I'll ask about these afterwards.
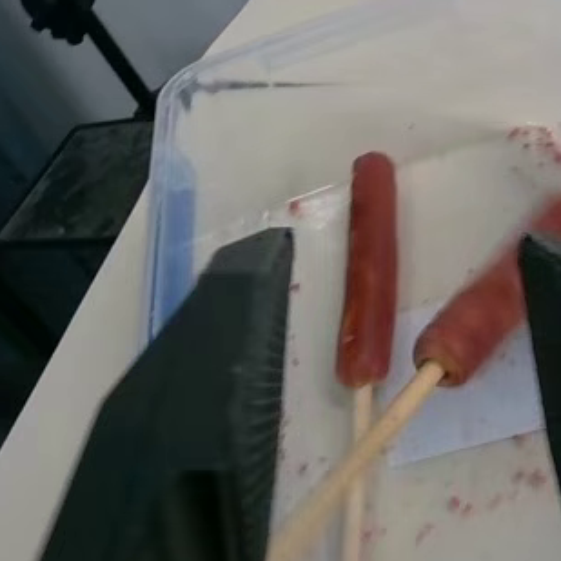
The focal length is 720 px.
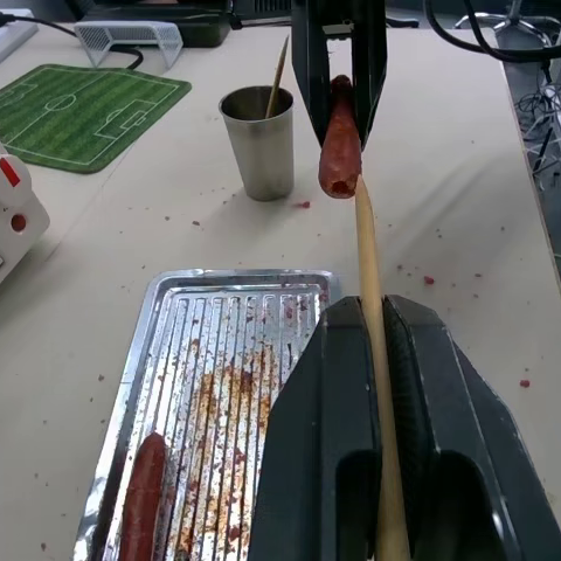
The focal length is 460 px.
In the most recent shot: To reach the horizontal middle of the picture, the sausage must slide right.
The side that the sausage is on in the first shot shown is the right.
